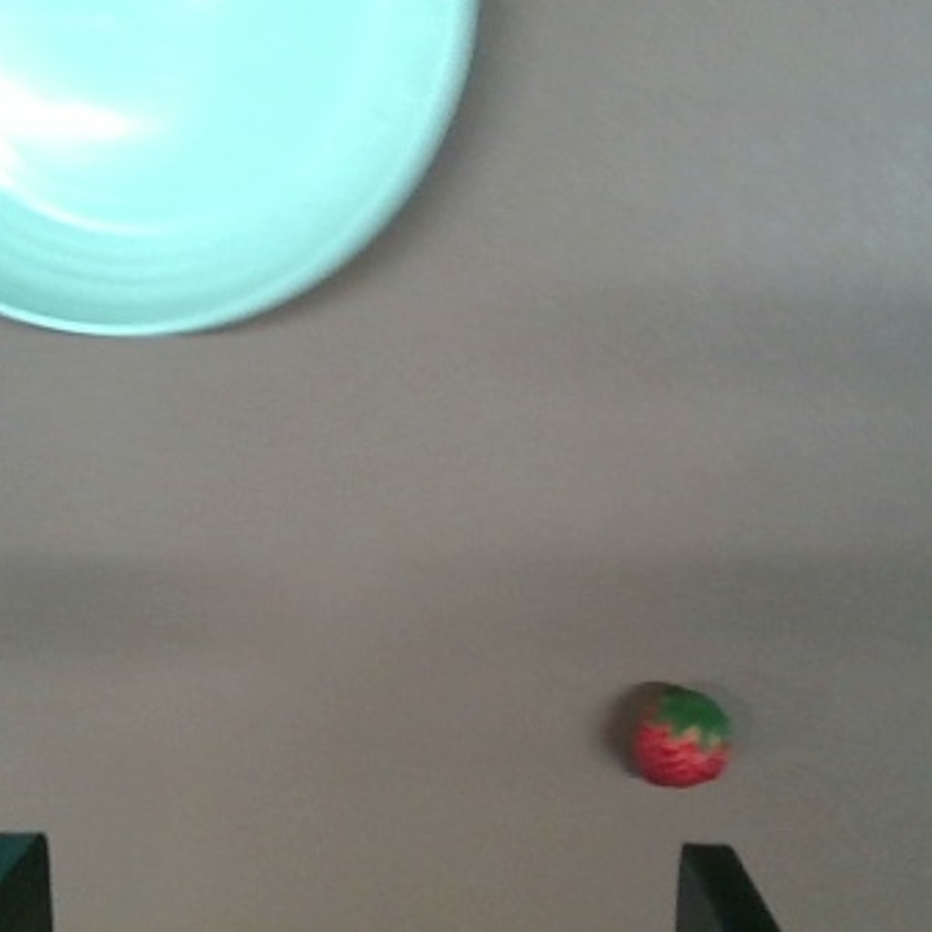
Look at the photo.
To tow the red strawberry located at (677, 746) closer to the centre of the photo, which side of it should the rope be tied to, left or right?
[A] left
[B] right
[A] left
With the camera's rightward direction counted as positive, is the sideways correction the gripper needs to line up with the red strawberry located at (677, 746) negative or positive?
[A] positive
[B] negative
[A] positive
